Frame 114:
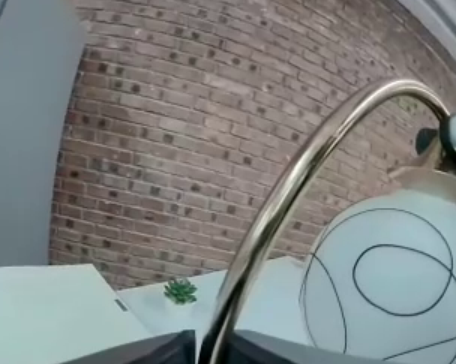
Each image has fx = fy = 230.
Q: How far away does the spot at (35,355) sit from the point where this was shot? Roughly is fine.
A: approximately 17 centimetres
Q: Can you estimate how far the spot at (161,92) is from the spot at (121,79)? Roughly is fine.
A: approximately 18 centimetres
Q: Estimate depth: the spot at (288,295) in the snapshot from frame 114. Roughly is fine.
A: approximately 70 centimetres
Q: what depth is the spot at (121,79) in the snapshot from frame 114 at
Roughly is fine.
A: approximately 89 centimetres
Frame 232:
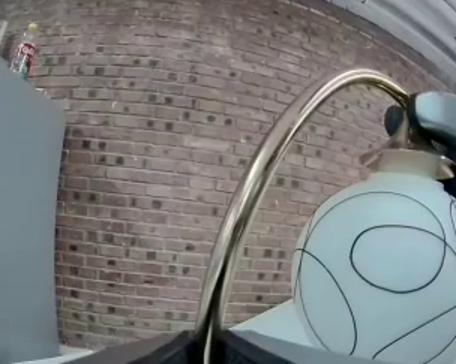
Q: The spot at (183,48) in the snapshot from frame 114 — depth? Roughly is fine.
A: approximately 94 centimetres
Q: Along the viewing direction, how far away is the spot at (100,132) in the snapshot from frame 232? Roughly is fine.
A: approximately 93 centimetres
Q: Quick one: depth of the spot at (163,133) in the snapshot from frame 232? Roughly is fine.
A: approximately 99 centimetres
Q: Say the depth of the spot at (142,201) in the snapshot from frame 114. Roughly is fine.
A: approximately 97 centimetres
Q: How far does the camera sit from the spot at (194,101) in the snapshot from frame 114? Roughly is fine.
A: approximately 97 centimetres
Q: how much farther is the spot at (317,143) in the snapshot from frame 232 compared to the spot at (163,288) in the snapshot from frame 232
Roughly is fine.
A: approximately 22 centimetres
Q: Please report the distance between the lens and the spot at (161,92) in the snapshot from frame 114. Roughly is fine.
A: approximately 94 centimetres
